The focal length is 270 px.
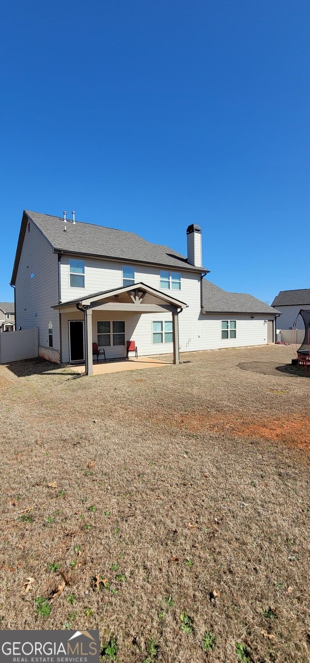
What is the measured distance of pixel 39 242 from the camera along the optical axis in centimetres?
1533

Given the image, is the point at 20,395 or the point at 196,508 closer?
the point at 196,508

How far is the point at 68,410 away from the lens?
666 centimetres

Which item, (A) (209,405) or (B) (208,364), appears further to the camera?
(B) (208,364)

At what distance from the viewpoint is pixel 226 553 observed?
2.41m

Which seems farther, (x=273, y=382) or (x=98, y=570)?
(x=273, y=382)

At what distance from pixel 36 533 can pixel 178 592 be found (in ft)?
4.93

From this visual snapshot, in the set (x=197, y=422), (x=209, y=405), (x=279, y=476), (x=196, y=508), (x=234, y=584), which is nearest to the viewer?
(x=234, y=584)

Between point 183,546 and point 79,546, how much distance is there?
0.97 metres

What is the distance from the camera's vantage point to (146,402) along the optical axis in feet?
23.4

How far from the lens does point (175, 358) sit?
13.4 metres

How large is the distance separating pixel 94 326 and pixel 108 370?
10.8ft

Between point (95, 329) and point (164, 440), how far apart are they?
1017 centimetres

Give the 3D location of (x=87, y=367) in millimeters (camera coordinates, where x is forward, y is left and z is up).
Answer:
(10781, 2694, -1439)

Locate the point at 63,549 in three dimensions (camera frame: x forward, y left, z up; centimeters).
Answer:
(249, 85, -201)

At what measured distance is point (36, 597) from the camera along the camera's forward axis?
6.66ft

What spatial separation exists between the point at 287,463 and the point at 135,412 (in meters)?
3.42

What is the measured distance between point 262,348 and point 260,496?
64.2 ft

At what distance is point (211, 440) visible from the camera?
486 cm

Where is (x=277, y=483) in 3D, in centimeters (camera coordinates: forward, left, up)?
(353, -160, -198)

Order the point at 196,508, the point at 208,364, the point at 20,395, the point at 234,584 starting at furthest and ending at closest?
the point at 208,364, the point at 20,395, the point at 196,508, the point at 234,584

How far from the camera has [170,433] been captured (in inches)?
203

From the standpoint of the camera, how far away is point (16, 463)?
13.4ft
